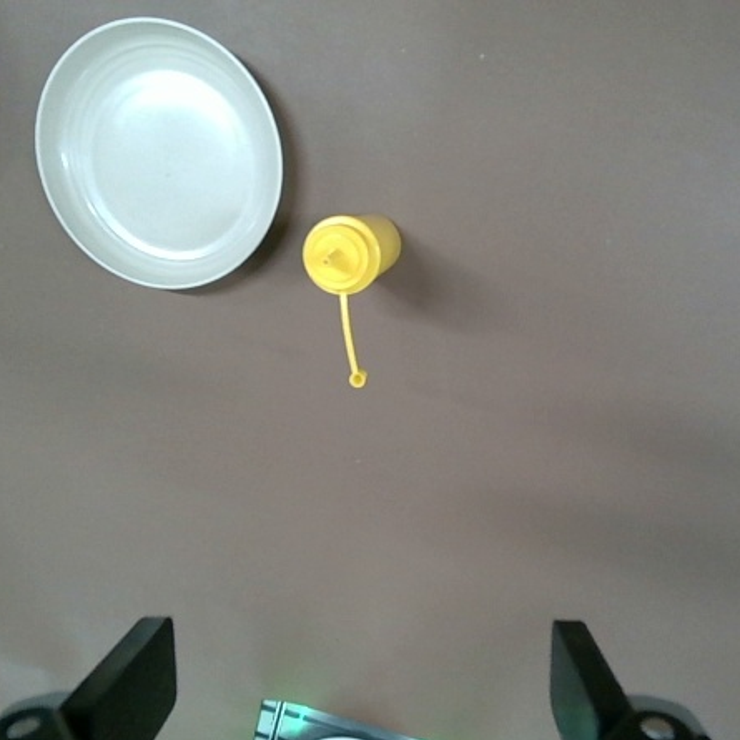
### In which lateral direction, left or right, does the yellow squeeze bottle at x=350, y=250 sit relative to the gripper?
Left.

### I'd like the distance from the camera to the yellow squeeze bottle at x=350, y=250. Give it in inches.
14.9 in.

